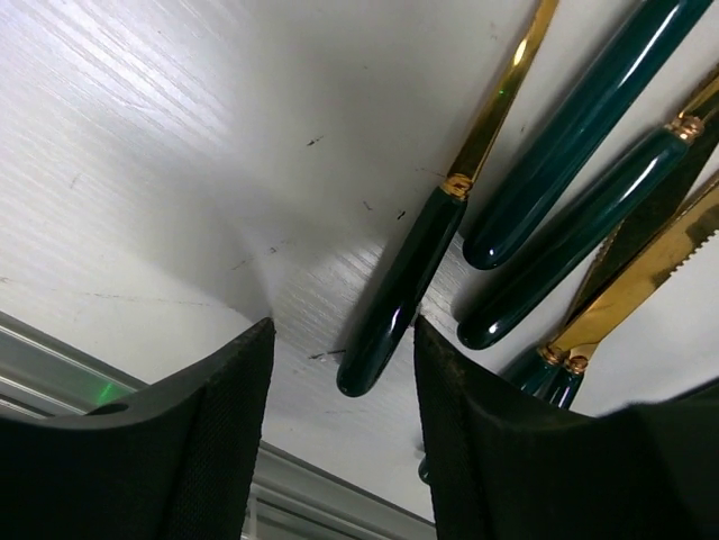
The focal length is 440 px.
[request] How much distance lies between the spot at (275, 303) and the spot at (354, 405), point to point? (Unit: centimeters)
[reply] 6.0 centimeters
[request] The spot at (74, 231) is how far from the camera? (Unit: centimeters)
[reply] 12.4 centimeters
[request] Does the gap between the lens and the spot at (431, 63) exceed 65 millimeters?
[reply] yes
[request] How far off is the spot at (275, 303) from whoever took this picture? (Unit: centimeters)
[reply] 14.3 centimeters
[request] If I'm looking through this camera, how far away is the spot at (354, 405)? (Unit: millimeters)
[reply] 177 millimeters
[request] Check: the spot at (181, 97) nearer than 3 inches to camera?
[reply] no
